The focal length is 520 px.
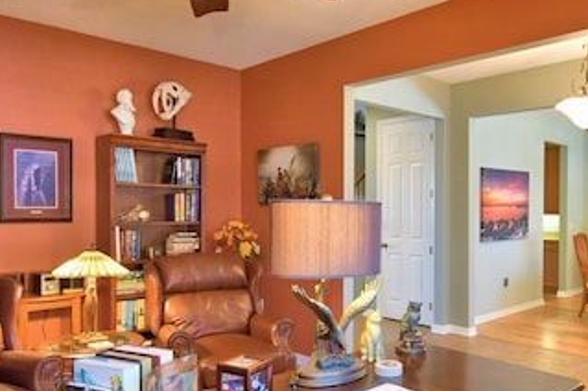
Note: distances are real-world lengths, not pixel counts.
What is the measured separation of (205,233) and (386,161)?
2.39 meters

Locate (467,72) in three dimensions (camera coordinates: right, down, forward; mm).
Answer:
(1735, -1207, 5068)

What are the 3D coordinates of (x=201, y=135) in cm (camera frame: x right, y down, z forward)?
(-81, -54, 493)

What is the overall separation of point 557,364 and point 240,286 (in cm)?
277

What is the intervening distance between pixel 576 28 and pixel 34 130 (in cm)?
368

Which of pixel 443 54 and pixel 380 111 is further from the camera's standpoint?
pixel 380 111

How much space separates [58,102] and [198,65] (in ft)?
4.16

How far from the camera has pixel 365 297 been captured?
173 centimetres

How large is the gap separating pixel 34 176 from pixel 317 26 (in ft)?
7.73

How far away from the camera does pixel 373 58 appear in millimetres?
3847

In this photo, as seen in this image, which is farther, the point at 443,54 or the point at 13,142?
the point at 13,142

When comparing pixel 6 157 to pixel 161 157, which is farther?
pixel 161 157

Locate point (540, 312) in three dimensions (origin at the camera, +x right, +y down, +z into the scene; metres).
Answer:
(3.12, 1.47, 6.21)

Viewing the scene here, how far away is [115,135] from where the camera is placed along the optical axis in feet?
13.7

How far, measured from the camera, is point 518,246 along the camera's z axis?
6312 millimetres

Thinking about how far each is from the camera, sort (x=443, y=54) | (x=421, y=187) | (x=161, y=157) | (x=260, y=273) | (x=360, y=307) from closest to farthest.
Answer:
(x=360, y=307)
(x=443, y=54)
(x=260, y=273)
(x=161, y=157)
(x=421, y=187)

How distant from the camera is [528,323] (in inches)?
223

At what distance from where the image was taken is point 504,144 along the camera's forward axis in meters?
6.06

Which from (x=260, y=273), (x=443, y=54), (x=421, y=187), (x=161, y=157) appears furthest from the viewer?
(x=421, y=187)

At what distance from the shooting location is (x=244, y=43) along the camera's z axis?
4.37 m

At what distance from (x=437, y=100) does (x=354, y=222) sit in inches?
169

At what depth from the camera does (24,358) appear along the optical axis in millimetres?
2735

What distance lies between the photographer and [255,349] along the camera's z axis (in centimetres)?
327
